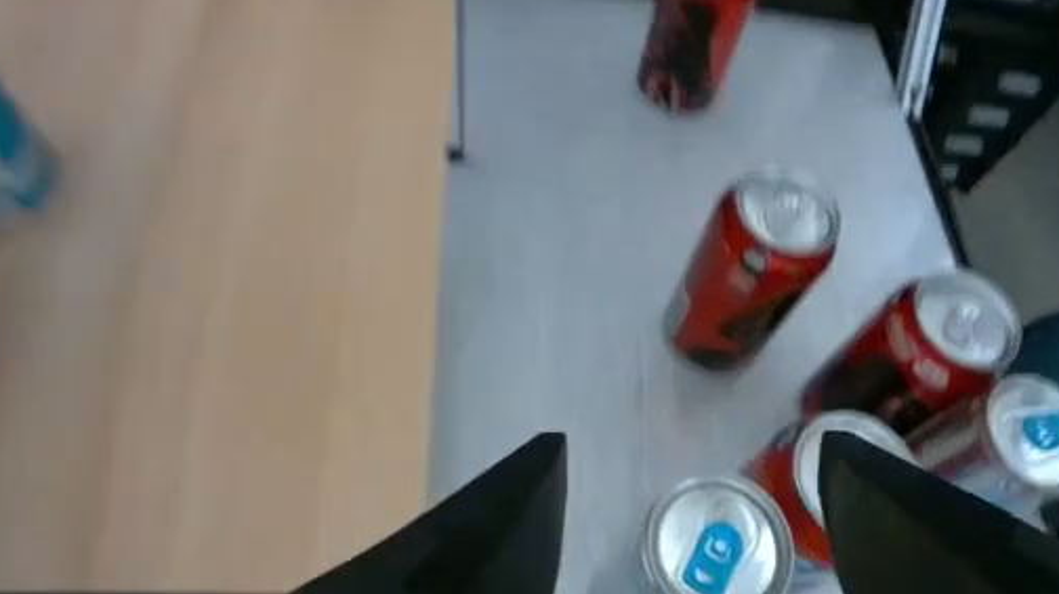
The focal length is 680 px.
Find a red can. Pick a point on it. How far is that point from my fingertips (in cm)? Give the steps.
Where the fingertips would meet: at (689, 459), depth ≈ 11.0 cm
Red can: at (925, 357), depth ≈ 31.6 cm
Forward = object depth - fingertip depth = 31.6 - 11.0 = 20.6 cm
Right of the fingertips ≈ 13.0 cm
Down from the fingertips ≈ -1.1 cm
Total distance = √(forward² + right² + down²) = √(20.6² + 13.0² + (-1.1)²) = 24.4 cm
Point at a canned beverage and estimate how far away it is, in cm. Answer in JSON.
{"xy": [772, 231], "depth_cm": 32.2}
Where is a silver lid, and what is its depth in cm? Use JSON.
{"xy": [715, 540], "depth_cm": 23.2}
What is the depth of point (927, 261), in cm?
50.8
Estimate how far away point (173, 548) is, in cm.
18.3
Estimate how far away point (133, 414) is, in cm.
19.8
